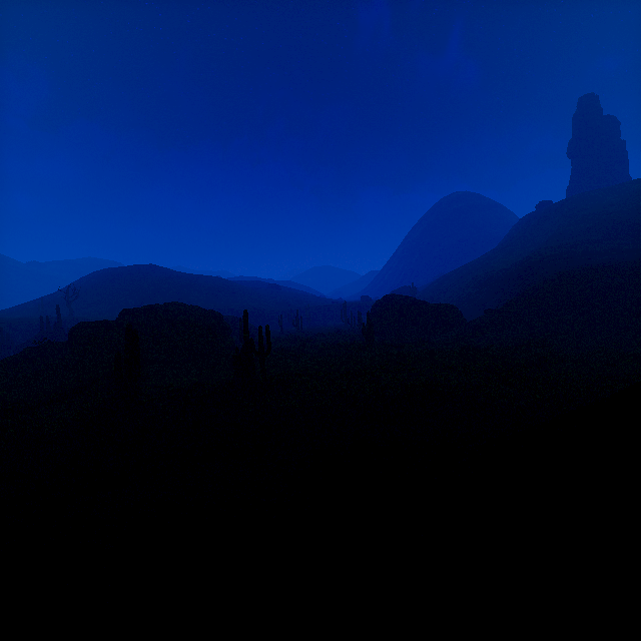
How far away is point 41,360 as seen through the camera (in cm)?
2239

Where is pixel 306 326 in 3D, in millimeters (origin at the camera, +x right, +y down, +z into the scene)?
(-3035, 1236, 71938)

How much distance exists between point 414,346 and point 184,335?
1866cm

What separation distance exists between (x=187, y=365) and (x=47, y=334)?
29445mm

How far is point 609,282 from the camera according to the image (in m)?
30.9

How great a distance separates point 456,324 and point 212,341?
25074mm

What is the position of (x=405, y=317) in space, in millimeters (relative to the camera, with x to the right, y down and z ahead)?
(9630, -285, 36469)

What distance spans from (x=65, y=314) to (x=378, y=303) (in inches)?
2461

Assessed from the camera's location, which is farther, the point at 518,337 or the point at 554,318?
the point at 554,318

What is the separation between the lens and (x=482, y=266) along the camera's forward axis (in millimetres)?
66938

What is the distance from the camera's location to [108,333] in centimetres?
2317

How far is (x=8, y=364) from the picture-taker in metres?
21.7

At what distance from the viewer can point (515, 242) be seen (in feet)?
235

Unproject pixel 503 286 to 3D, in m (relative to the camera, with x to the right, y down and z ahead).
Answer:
(27.45, -5.04, 48.12)

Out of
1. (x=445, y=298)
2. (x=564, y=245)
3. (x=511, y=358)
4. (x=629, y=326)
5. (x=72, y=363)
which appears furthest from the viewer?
(x=445, y=298)

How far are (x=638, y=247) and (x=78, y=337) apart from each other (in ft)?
207

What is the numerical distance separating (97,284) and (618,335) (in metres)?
95.1

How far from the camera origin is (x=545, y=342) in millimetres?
23547

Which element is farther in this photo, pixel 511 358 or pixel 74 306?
pixel 74 306

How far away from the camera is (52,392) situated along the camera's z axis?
1550cm

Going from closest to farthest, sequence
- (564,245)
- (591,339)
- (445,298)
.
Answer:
(591,339) → (564,245) → (445,298)

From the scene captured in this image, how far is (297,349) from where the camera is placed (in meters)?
30.2

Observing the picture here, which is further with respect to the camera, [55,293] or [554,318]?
[55,293]
